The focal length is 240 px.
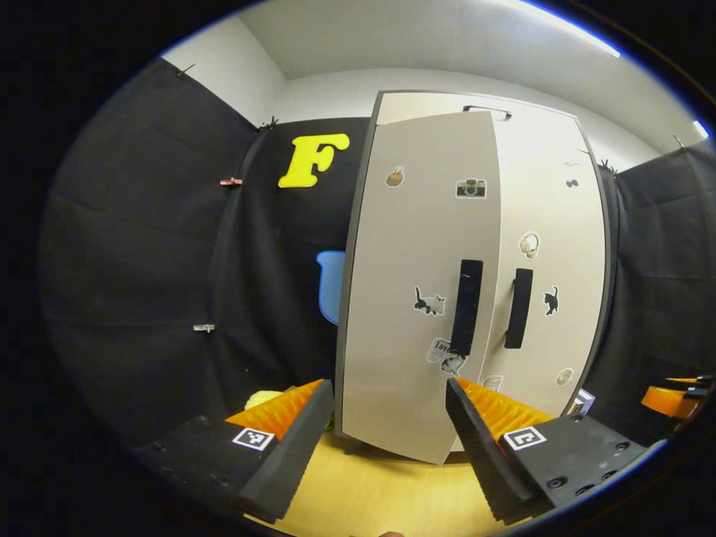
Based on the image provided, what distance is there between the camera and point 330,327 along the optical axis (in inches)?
32.81

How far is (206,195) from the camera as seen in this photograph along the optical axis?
0.837 metres

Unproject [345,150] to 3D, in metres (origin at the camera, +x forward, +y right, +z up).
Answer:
(0.877, -0.066, 0.554)

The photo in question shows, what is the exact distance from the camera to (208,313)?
0.865m

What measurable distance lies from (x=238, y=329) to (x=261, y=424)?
37.73 inches

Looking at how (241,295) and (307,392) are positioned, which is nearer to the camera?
(307,392)

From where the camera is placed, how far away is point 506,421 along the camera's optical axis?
0.232 feet

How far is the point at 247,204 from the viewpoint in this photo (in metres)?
0.966

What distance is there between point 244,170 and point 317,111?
51.5cm

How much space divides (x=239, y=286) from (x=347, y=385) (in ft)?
2.424

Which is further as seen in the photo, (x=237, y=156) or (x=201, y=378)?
(x=237, y=156)

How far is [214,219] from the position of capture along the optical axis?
35.43 inches

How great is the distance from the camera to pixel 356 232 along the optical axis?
0.408 meters

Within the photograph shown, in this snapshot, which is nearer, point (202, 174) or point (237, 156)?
point (202, 174)

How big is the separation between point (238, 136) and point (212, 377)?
130.0 cm

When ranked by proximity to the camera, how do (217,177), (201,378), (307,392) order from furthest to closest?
(217,177) → (201,378) → (307,392)

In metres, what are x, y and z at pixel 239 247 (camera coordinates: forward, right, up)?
(0.959, -0.529, 0.102)

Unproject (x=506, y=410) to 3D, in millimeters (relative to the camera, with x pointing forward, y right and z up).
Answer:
(80, 70, -80)

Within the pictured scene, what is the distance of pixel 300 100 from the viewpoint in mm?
1038

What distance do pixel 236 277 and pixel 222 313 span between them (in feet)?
0.634

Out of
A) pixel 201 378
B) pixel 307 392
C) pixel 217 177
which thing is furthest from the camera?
pixel 217 177

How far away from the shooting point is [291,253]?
2.947ft

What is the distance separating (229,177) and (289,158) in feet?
1.015
